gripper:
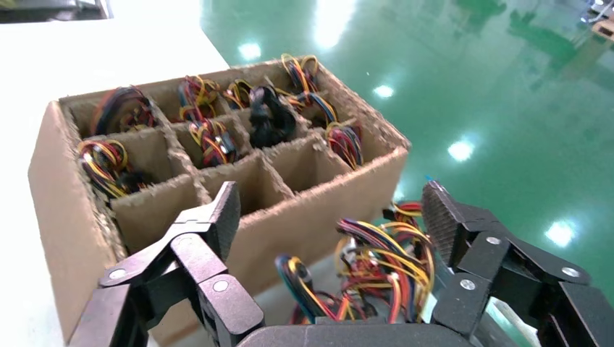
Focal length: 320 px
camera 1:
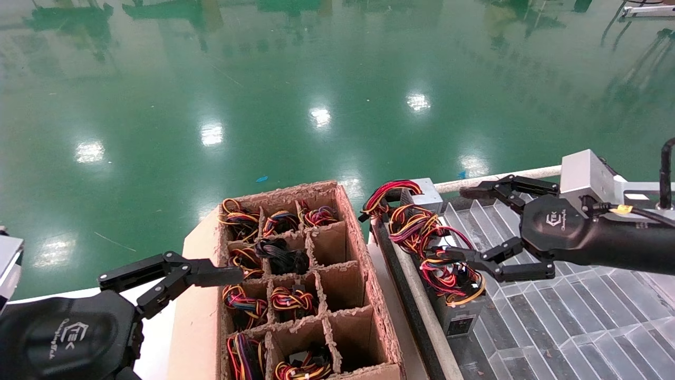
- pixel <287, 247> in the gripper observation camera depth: 0.393 m.
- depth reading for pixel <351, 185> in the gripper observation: 0.403 m.
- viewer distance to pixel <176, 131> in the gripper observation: 0.411 m.
